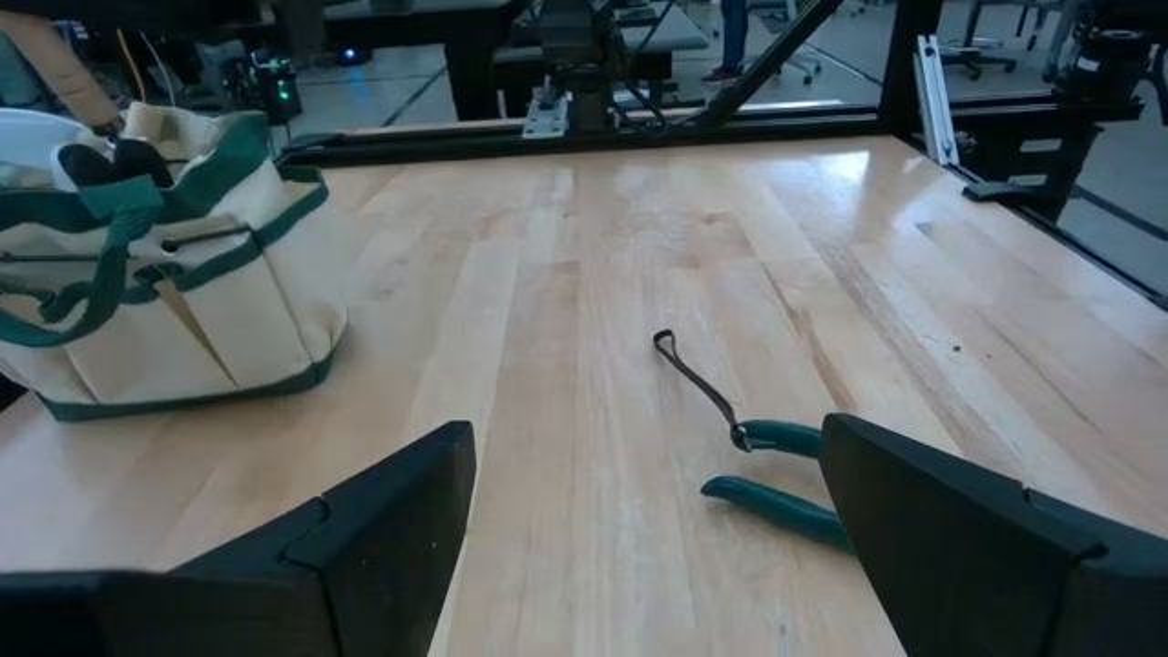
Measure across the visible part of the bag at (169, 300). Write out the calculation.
Actual size ~ 15.8 cm
Opposite edges: (147, 109), (182, 404)
Size in pixels = sqrt((182 - 147)**2 + (404 - 109)**2) = 297 px
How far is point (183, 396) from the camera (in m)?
0.311
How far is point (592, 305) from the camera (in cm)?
41.4
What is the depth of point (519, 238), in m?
0.514
